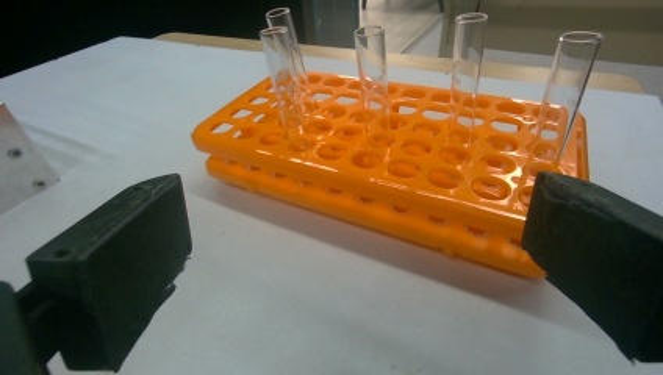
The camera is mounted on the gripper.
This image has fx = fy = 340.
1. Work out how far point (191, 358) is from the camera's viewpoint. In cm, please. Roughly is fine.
17 cm
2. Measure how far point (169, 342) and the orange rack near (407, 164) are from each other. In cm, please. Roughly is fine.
16 cm
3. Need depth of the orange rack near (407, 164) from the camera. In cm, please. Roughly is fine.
19 cm
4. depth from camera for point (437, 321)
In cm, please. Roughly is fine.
17 cm
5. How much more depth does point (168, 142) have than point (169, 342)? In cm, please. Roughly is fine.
15 cm
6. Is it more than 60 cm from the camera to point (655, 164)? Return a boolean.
false
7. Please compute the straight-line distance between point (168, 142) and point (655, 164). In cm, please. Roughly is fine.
40 cm
